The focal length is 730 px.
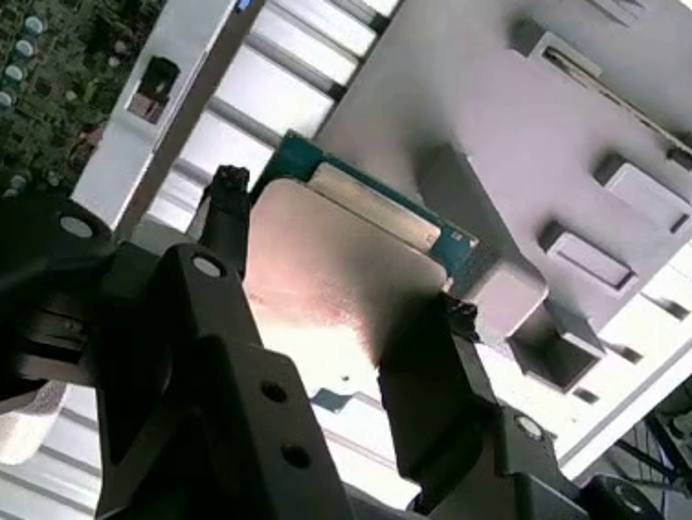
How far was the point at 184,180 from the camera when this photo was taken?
413 millimetres

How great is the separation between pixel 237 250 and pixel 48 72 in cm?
28.5

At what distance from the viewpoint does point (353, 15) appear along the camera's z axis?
15.00 inches

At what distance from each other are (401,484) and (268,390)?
47.3 centimetres

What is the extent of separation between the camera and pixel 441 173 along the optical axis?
402mm

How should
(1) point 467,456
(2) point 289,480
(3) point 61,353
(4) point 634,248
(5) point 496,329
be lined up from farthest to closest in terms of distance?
1. (4) point 634,248
2. (5) point 496,329
3. (1) point 467,456
4. (3) point 61,353
5. (2) point 289,480

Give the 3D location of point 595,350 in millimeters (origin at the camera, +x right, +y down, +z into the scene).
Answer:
(143, 52, 430)

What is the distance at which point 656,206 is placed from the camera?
0.422m

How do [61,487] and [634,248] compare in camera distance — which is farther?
[61,487]

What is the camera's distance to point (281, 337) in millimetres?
151

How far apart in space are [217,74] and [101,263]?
28.4 cm

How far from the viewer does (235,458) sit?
74mm

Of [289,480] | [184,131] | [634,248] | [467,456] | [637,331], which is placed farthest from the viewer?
[637,331]

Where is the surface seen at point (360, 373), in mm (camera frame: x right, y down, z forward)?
(3, 25, 158)

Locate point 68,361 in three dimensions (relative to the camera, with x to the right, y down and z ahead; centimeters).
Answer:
(-4.0, 1.5, 10.2)

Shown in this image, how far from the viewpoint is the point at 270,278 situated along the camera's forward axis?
0.145 meters

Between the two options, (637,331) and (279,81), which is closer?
(279,81)

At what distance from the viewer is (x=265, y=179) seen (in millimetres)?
138

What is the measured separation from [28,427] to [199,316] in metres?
0.217

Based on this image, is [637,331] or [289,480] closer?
[289,480]

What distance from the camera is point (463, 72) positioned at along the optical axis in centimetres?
39.2

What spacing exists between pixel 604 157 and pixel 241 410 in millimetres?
378

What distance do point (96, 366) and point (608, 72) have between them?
1.172ft
